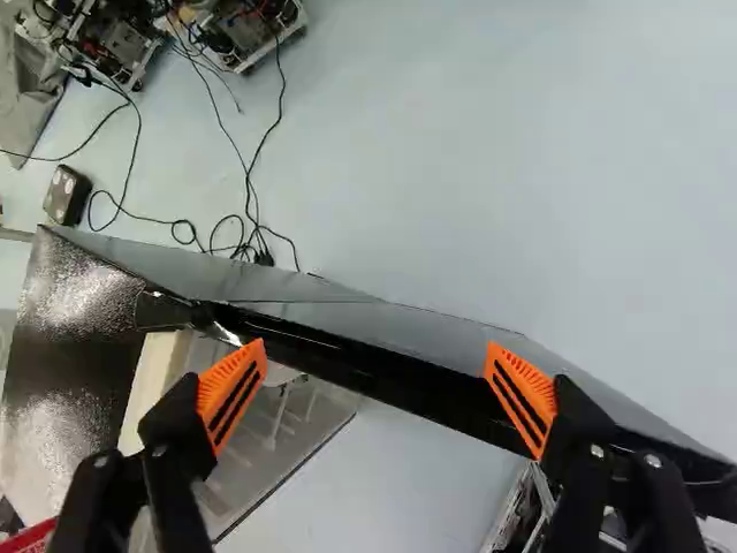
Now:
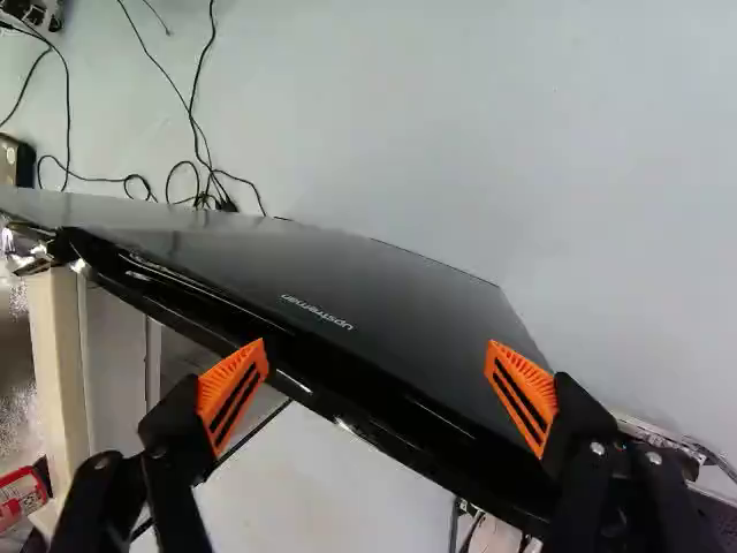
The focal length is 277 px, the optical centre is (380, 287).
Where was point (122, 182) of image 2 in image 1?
[170, 225]
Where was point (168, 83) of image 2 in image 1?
[234, 150]
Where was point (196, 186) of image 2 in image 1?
[240, 237]
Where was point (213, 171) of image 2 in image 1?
[259, 226]
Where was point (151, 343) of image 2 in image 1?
hidden
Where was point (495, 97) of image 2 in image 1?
[518, 197]
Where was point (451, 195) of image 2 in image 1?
[475, 273]
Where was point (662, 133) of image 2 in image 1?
[668, 241]
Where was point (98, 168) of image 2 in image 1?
[149, 209]
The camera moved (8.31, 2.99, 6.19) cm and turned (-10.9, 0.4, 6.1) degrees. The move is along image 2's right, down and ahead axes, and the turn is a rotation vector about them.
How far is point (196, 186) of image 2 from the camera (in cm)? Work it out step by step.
In image 1: (240, 237)
Lens distortion: small
Without the rotation = (240, 237) rotated by (10.9, -0.4, -6.1) degrees = (223, 196)
Shift in x = 223 - 196 = 27 px
Pixels from centre = 223 - 380 = -157 px
Depth = (focal length · move right - pixels from centre · move ahead) / shift = (277 · 8.31 - (-157) · 6.19) / 27 = (2301.87 - (-971.83)) / 27 = 3273.7 / 27 = 121.2 cm
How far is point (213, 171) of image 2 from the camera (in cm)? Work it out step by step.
In image 1: (259, 226)
Lens distortion: small
Without the rotation = (259, 226) rotated by (10.9, -0.4, -6.1) degrees = (240, 182)
Shift in x = 240 - 213 = 27 px
Pixels from centre = 240 - 380 = -140 px
Depth = (focal length · move right - pixels from centre · move ahead) / shift = (277 · 8.31 - (-140) · 6.19) / 27 = (2301.87 - (-866.6)) / 27 = 3168.47 / 27 = 117.4 cm
